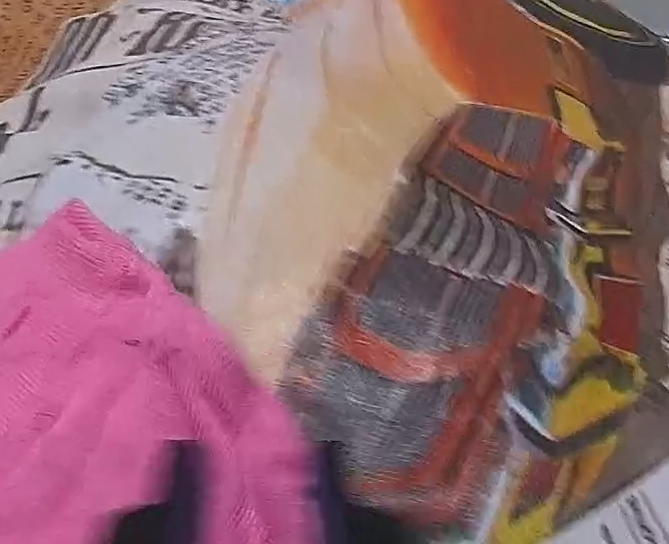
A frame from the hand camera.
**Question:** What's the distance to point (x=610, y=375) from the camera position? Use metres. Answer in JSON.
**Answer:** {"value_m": 0.141}

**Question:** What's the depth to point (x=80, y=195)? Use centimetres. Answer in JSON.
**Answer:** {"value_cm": 16.5}

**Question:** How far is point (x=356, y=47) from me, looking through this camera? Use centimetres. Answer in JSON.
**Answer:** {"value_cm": 32.2}

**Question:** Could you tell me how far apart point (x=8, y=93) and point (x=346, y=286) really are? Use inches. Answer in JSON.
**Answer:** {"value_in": 7.9}

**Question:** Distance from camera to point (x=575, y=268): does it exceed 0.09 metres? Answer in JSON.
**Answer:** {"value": true}

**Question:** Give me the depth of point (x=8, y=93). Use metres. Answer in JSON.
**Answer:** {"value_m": 0.247}

